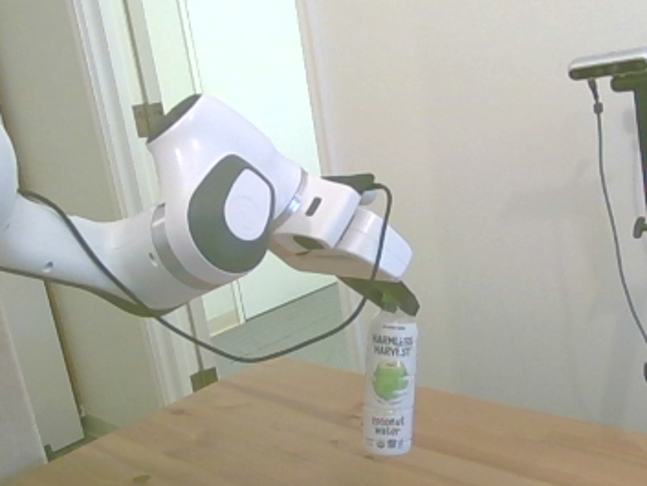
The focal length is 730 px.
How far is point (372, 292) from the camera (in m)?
0.84
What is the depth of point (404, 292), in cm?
82.4
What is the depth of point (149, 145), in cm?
65.4
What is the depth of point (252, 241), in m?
0.62
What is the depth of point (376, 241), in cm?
70.3
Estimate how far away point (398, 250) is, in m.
0.72
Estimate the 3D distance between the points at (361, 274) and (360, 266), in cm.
2.0
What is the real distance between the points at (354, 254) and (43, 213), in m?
0.27
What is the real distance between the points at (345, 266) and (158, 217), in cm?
21.0
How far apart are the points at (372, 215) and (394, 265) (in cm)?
5.3
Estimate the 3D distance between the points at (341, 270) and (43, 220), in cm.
29.9
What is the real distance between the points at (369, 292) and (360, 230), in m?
0.15
